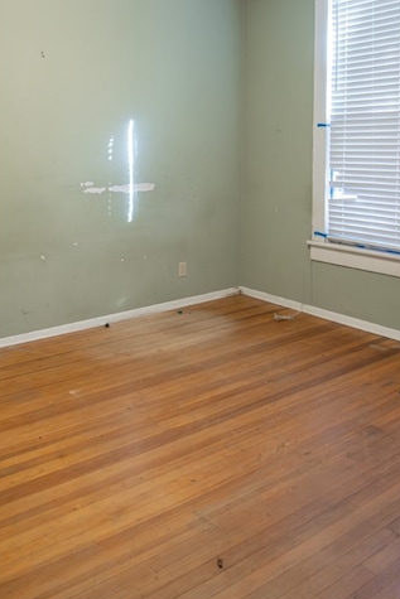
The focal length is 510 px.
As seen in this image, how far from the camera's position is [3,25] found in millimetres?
3049

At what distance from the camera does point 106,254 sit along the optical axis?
4.02 meters

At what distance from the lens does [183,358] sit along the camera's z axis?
3572mm

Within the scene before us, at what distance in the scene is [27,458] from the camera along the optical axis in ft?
7.96

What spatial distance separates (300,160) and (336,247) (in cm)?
77

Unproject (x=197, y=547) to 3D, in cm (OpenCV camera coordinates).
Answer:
(-3, 81, 199)

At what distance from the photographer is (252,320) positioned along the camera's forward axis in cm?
433

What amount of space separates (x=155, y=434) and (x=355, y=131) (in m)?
2.64

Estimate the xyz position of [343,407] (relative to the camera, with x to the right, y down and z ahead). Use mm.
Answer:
(729, 522, 3020)

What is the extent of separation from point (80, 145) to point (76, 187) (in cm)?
32

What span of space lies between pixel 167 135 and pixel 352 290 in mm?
1892

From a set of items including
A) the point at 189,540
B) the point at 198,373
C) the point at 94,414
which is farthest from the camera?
the point at 198,373

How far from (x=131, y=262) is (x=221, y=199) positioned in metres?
1.09

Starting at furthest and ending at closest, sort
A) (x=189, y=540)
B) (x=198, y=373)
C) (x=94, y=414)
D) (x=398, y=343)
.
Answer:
(x=398, y=343), (x=198, y=373), (x=94, y=414), (x=189, y=540)

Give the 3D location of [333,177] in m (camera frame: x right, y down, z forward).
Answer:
(1.05, -0.99, 4.11)

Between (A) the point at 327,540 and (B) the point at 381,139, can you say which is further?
(B) the point at 381,139

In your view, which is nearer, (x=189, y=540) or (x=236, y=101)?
(x=189, y=540)

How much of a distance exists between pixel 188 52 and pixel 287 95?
92 cm

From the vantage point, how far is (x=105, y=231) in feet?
13.0

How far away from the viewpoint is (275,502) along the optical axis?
2.25m

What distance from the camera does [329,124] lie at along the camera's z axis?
4.01 metres

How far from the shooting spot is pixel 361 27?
11.9 feet

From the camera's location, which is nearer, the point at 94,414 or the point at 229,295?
the point at 94,414
